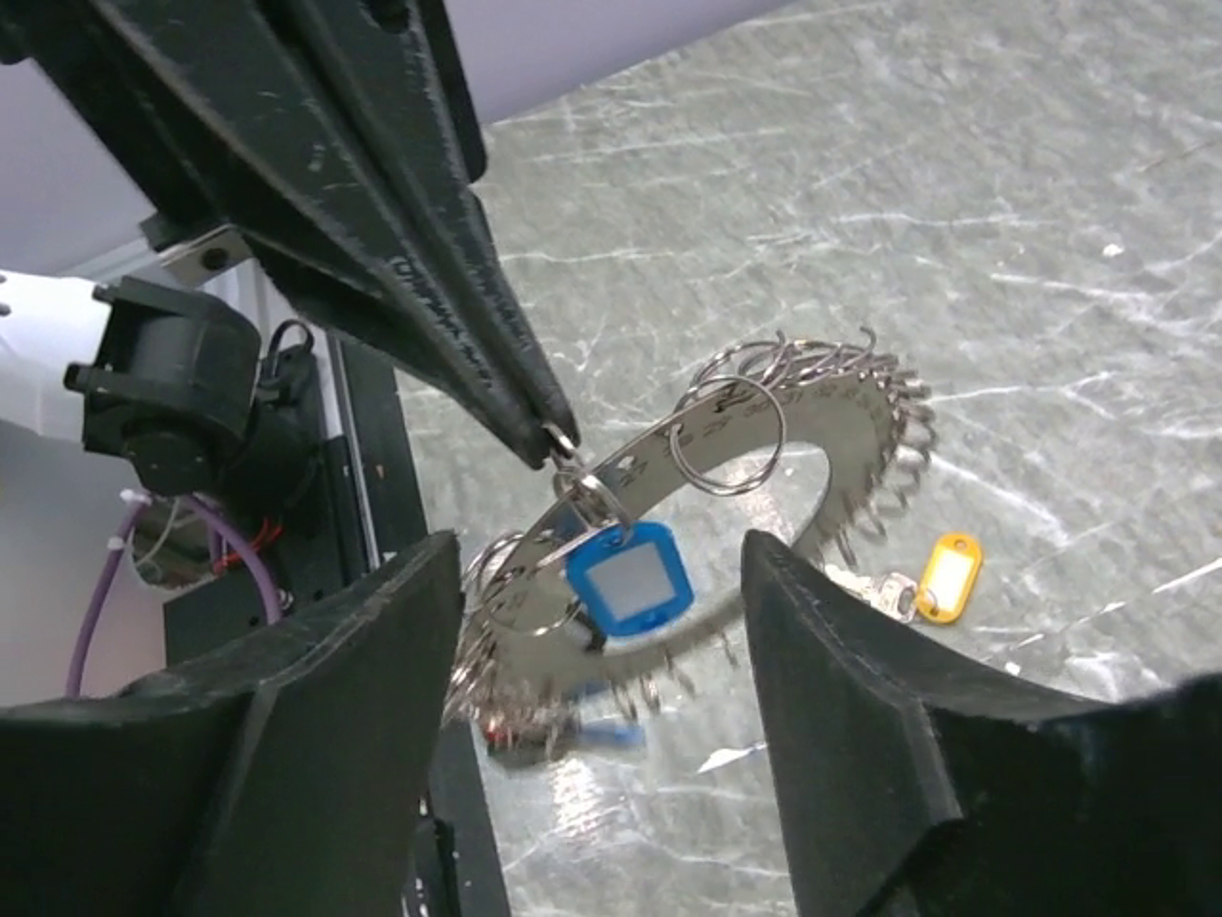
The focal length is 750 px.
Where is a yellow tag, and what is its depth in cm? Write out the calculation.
Pixel: (957, 558)
Edges: (927, 569), (973, 587)
Size in pixels = √((973 - 927)² + (587 - 569)²) = 49 px
Actual size ≈ 2.3 cm
Depth = focal length · actual size / size in pixels = 750 · 2.3 / 49 = 35.2 cm
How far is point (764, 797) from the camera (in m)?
0.339
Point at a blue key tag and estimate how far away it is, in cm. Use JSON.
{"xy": [608, 587], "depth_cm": 16.1}
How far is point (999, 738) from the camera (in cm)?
4.5
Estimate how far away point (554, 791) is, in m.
0.359
